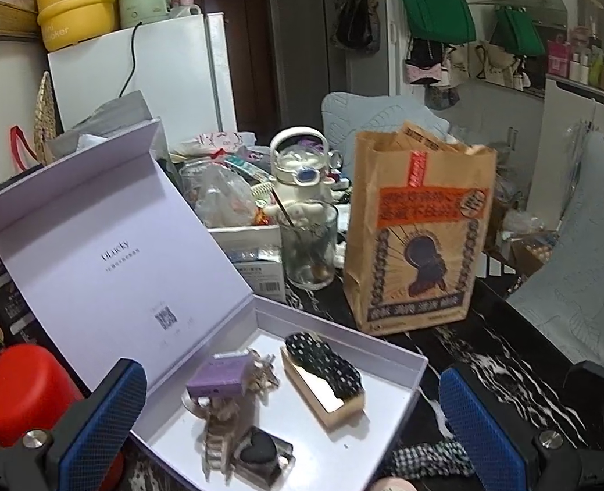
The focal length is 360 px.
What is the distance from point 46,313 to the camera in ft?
0.891

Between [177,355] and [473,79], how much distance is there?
244.8 centimetres

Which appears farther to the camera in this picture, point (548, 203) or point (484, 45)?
point (484, 45)

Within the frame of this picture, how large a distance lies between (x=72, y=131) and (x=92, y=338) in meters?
0.384

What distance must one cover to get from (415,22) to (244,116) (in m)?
2.536

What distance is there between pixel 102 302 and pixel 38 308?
2.69 inches

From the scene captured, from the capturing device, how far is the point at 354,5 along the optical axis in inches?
74.12

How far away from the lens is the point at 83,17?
2.156 ft

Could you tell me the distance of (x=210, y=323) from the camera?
1.254 feet

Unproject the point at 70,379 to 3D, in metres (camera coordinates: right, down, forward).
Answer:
(-0.204, 0.117, 0.252)

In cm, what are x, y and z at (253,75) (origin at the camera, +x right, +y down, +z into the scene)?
(-52.0, -186.0, 358.0)

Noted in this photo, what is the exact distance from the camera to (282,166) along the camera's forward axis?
21.99 inches

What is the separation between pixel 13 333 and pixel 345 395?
345mm

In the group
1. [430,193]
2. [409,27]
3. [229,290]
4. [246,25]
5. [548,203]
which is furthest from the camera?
[246,25]

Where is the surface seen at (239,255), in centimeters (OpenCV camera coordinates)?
(-8.6, 1.3, 48.3)

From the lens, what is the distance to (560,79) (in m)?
1.234

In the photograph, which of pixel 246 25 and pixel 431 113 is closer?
pixel 431 113

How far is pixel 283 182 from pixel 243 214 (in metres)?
0.083

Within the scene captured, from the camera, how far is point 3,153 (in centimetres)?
56.7

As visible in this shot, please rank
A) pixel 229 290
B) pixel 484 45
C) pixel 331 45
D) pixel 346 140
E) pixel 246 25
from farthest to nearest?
pixel 246 25
pixel 331 45
pixel 484 45
pixel 346 140
pixel 229 290

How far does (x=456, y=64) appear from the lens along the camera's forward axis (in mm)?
1837

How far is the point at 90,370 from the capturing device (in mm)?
281

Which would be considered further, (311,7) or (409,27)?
(311,7)
